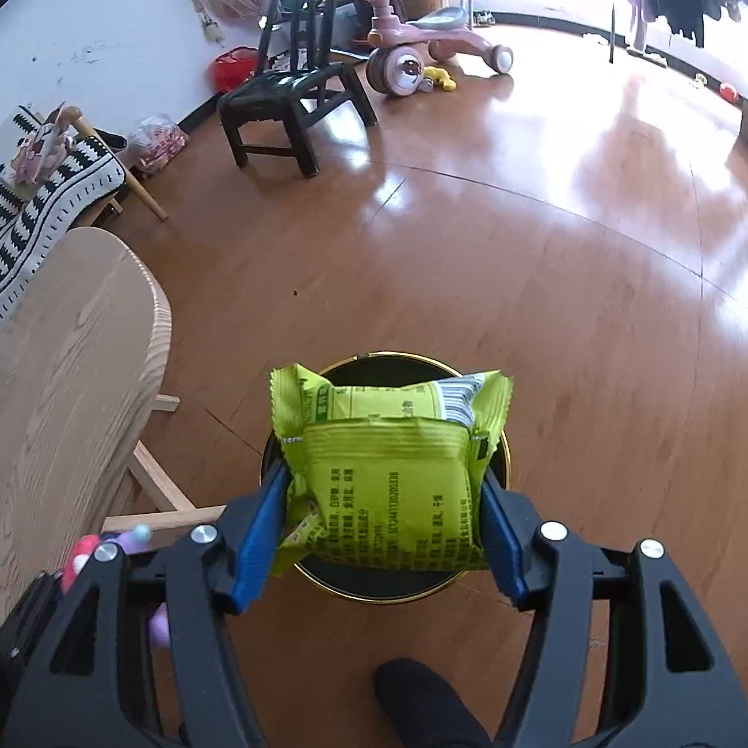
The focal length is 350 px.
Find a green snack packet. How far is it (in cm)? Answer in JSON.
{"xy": [385, 488], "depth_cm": 9.4}
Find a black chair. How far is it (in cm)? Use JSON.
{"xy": [285, 97], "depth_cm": 72.3}
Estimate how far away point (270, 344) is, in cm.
72.9
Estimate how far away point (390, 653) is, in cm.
45.9
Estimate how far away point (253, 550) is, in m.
0.074
